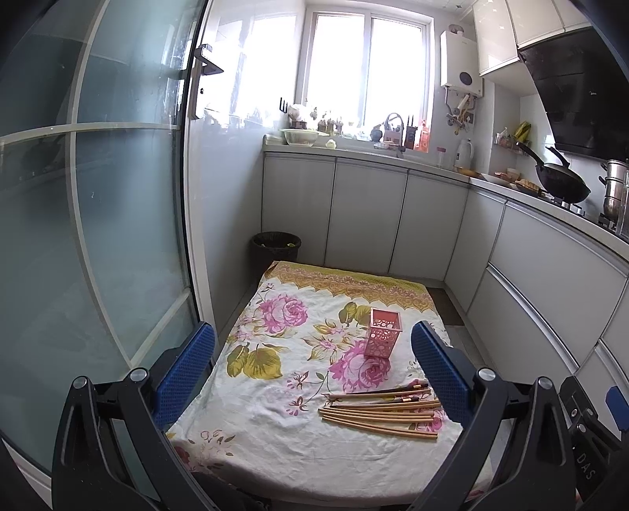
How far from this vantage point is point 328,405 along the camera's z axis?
0.427 metres

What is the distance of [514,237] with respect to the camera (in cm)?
77.5

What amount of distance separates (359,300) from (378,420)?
1.433 feet

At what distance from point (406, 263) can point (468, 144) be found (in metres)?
1.070

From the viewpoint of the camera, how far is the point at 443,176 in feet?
3.878

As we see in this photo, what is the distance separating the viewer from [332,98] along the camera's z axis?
1.654m

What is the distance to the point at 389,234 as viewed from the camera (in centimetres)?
136.7

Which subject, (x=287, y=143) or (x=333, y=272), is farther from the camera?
(x=287, y=143)

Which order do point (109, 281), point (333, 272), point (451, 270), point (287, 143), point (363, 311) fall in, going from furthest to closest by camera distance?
point (287, 143), point (451, 270), point (333, 272), point (363, 311), point (109, 281)

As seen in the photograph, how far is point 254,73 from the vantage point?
856 millimetres

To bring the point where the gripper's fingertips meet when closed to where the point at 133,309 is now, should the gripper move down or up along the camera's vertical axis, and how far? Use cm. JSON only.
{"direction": "down", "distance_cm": 5.4}

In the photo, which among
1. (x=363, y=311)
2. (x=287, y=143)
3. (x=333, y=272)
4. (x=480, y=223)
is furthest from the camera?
(x=287, y=143)

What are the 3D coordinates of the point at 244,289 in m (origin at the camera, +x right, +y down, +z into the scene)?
(-0.371, 0.174, 1.248)

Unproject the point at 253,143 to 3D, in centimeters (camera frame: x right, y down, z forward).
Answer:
(-29.9, -55.7, 107.0)

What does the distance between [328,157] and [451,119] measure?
45.61 inches

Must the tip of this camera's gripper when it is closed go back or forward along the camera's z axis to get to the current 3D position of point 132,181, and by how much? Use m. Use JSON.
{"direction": "forward", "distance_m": 0.161}

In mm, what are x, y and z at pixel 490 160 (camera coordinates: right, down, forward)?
(1240, -682, 1271)

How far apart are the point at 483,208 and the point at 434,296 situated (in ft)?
2.120

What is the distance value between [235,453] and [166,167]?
0.532 metres

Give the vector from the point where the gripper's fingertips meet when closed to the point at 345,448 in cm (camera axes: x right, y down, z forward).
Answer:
(5.6, 30.9, 20.3)

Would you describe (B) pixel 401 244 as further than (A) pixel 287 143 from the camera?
No

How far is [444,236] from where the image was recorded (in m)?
1.329

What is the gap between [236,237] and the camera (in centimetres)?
106.8

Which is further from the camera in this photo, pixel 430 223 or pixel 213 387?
pixel 430 223

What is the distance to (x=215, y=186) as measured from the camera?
0.792 metres

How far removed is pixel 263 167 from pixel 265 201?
198mm

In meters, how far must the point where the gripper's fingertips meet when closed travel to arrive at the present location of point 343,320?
0.582
